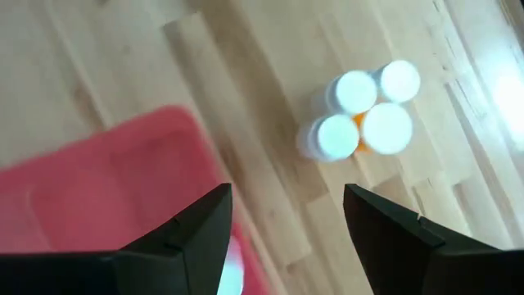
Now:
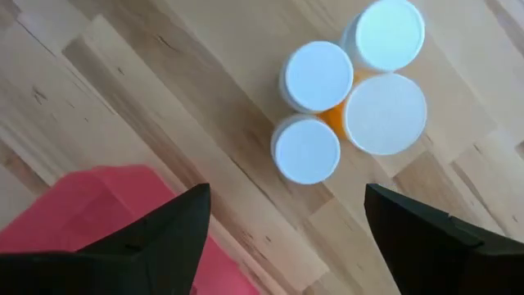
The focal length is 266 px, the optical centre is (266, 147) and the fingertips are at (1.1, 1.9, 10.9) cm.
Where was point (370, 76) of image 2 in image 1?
[384, 102]
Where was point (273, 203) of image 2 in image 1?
[282, 184]
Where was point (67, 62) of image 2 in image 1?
[162, 35]
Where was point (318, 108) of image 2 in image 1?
[352, 111]
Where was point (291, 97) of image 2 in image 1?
[333, 100]
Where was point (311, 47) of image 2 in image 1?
[352, 73]
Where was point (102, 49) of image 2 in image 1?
[192, 35]
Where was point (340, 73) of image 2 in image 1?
[369, 93]
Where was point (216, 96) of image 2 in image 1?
[263, 94]
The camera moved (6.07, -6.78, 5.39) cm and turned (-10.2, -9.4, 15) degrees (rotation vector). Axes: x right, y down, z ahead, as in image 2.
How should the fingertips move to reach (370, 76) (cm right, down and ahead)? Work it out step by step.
Same point in image 1: (384, 102)
Lens distortion: small
Without the rotation = (384, 102) rotated by (10.2, 9.4, -15) degrees = (424, 4)
Parallax in y = 4 - 76 = -72 px
Pixels from centre = 4 - 147 = -143 px
Depth = (focal length * move down - pixels from centre * move ahead) / parallax = (266 * (-6.78) - (-143) * 5.39) / (-72) = (-1803.48 - (-770.77)) / (-72) = -1032.71 / (-72) = 14.3 cm
Right of the camera = (x - centre x) * depth / focal length = (370 - 266) * 14.3 / 266 = 5.6 cm
Down from the camera = (y - centre y) * depth / focal length = (76 - 147) * 14.3 / 266 = -3.8 cm
Offset = (right, down, depth) - fingertips = (5.6, -3.8, 14.3) - (1.1, 1.9, 10.9) = (4.5, -5.7, 3.4) cm
Between the fingers? no
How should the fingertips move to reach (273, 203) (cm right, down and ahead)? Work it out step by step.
Same point in image 1: (282, 184)
Lens distortion: small
Without the rotation = (282, 184) rotated by (10.2, 9.4, -15) degrees = (329, 126)
Parallax in y = 126 - 203 = -77 px
Pixels from centre = 126 - 147 = -21 px
Depth = (focal length * move down - pixels from centre * move ahead) / parallax = (266 * (-6.78) - (-21) * 5.39) / (-77) = (-1803.48 - (-113.19)) / (-77) = -1690.29 / (-77) = 22.0 cm
Right of the camera = (x - centre x) * depth / focal length = (273 - 266) * 22.0 / 266 = 0.6 cm
Down from the camera = (y - centre y) * depth / focal length = (203 - 147) * 22.0 / 266 = 4.6 cm
Offset = (right, down, depth) - fingertips = (0.6, 4.6, 22.0) - (1.1, 1.9, 10.9) = (-0.5, 2.7, 11.1) cm
Between the fingers? no
